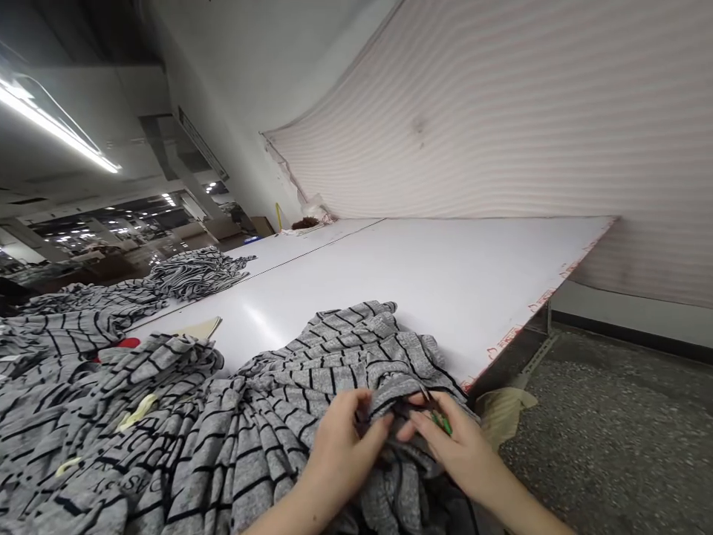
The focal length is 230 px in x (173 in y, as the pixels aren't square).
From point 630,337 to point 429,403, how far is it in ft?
5.453

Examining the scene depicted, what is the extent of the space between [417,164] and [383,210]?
492mm

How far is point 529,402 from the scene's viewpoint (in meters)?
0.962

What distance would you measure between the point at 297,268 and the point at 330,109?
129.6 cm

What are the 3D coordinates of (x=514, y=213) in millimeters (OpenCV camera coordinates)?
(750, -341, 1083)

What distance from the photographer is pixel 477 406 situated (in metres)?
0.940

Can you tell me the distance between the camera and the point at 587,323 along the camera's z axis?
134.7 cm

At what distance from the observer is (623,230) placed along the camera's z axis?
0.902 meters

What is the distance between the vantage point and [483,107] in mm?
840

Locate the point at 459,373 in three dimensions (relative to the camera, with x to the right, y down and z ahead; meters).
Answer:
(0.192, 0.262, 0.428)

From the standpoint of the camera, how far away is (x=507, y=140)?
0.860 m

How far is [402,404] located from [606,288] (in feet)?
4.371

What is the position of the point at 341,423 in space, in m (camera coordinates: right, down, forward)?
(-0.017, 0.230, 0.256)

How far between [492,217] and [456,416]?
47.60 inches

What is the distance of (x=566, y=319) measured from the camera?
54.25 inches

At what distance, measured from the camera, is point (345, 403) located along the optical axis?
27.8 centimetres

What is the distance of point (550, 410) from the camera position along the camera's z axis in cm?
96.9
